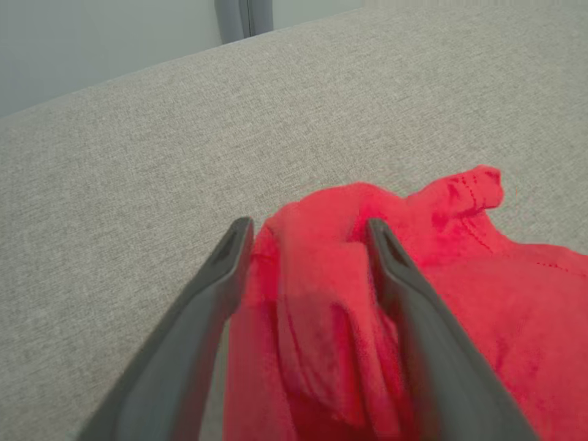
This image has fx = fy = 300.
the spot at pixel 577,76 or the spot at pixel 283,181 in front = the spot at pixel 283,181
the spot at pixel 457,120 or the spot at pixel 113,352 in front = the spot at pixel 113,352
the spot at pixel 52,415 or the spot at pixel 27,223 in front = the spot at pixel 52,415
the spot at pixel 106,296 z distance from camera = 0.138m
